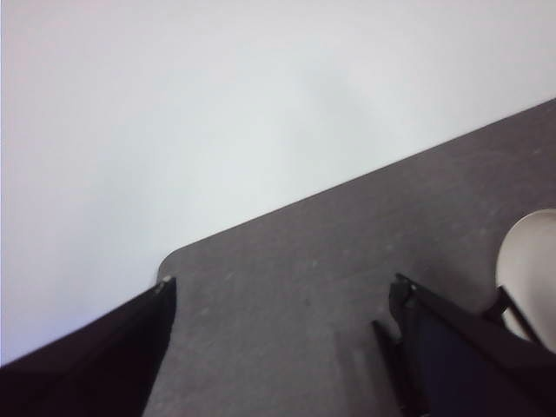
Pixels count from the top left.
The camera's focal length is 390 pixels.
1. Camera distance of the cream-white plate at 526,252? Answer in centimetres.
~50.6 centimetres
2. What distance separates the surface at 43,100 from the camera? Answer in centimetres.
~71.7 centimetres
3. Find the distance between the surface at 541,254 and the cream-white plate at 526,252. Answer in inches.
~0.8 inches
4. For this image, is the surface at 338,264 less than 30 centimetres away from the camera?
No
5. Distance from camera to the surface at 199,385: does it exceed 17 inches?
Yes
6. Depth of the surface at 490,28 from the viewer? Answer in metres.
~0.716 metres
